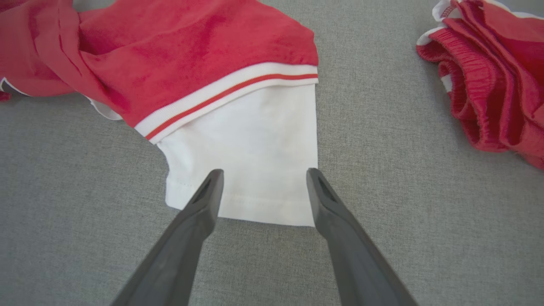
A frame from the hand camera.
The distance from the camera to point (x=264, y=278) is 14.4 centimeters.
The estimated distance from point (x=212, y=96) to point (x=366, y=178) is 13.0 centimeters.
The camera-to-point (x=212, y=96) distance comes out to 15.2 centimeters.
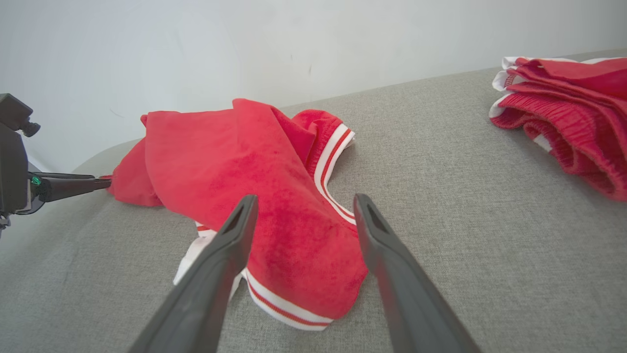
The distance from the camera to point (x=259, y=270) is 12.6 centimeters.
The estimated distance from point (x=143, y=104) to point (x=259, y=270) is 69.9 centimeters.
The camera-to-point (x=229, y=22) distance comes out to 47.7 centimeters.
